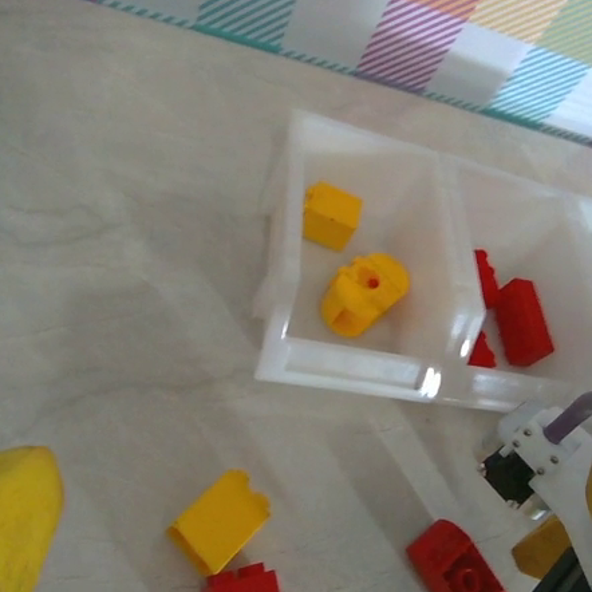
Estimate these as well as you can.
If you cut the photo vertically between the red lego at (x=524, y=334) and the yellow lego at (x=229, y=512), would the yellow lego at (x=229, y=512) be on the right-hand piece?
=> No.
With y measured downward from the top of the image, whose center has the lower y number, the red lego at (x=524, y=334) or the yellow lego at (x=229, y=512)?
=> The red lego.
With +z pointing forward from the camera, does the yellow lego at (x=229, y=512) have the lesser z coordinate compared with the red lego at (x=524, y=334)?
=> Yes.
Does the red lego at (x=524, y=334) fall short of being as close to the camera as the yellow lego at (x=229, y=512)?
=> Yes.
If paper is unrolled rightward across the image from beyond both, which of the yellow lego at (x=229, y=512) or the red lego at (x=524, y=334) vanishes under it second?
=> The red lego.
